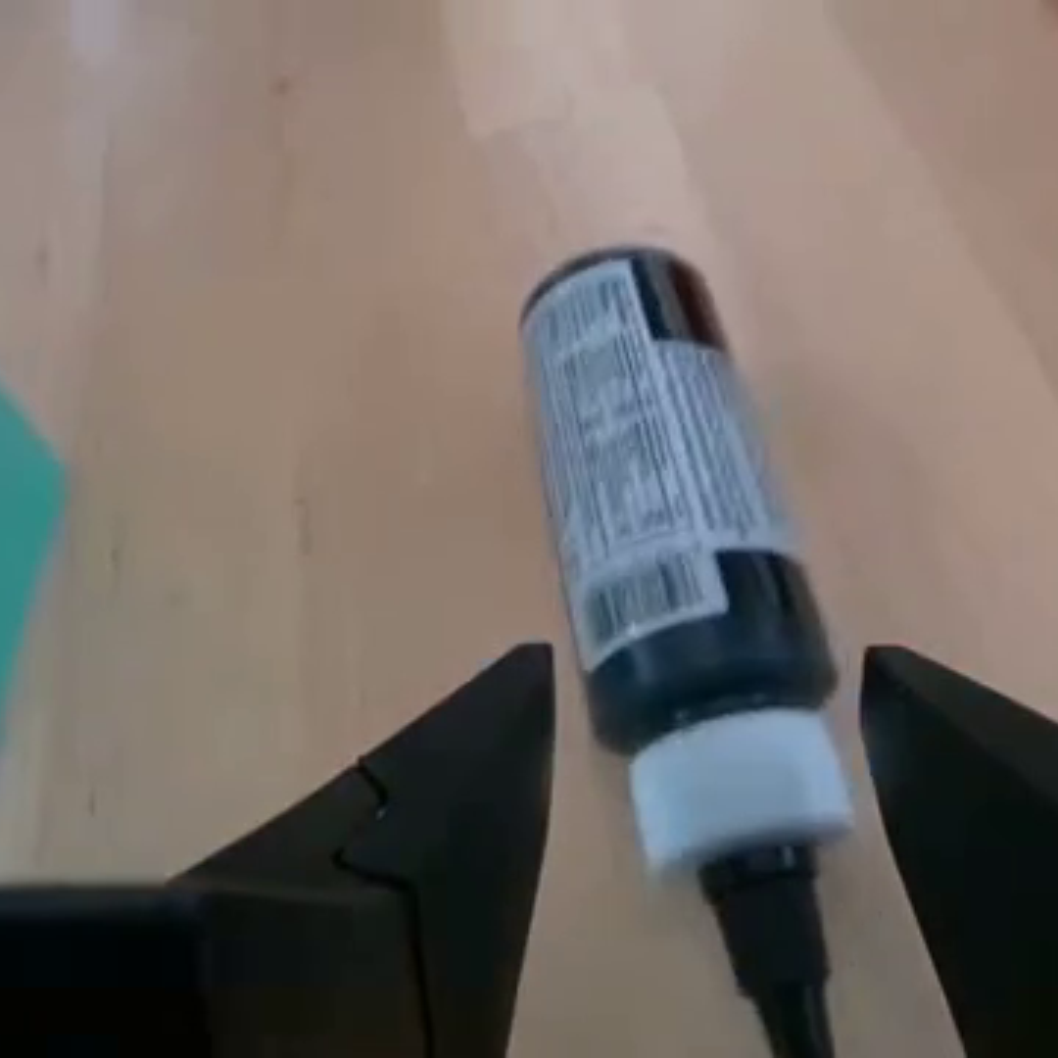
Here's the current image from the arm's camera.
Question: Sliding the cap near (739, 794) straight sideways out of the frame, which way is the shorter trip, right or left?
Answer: right

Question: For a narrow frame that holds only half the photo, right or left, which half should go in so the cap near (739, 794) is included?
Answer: right

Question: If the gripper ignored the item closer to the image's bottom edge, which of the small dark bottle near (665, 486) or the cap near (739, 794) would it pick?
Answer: the small dark bottle

